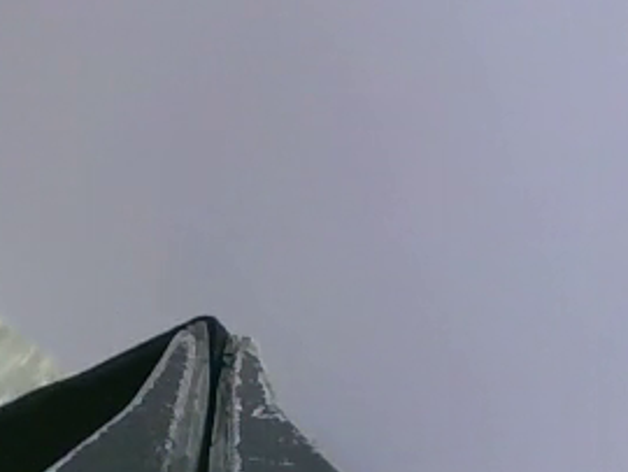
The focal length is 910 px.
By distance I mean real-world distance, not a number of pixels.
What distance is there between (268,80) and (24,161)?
0.231 meters

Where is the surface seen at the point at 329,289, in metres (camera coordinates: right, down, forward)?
(0.013, 0.051, 0.871)

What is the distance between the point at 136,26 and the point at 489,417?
1.814ft

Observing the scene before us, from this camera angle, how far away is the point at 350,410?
38.42 inches

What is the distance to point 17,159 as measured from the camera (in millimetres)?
784

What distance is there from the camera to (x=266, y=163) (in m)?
0.785

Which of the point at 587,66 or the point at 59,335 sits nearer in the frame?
the point at 587,66

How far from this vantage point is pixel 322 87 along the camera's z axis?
29.09 inches

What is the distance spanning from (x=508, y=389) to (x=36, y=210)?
1.661ft

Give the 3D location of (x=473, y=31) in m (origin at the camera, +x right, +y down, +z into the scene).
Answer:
(0.121, -0.157, 0.709)

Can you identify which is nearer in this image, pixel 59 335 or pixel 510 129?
pixel 510 129

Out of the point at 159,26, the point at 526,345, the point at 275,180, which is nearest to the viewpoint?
the point at 159,26

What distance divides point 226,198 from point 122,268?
133 mm

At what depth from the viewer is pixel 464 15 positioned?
70.1 cm

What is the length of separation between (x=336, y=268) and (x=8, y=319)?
33.6cm

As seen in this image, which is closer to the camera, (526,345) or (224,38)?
(224,38)

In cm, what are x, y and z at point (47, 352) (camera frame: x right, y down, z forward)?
(-27.7, 12.0, 92.7)

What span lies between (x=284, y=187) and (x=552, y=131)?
22.9 cm

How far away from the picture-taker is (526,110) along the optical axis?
2.467 feet

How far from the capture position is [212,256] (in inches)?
33.40

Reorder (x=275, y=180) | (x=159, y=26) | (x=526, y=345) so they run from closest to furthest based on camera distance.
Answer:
(x=159, y=26) → (x=275, y=180) → (x=526, y=345)

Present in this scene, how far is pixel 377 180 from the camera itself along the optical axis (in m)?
0.795

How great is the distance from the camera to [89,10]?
2.290 feet
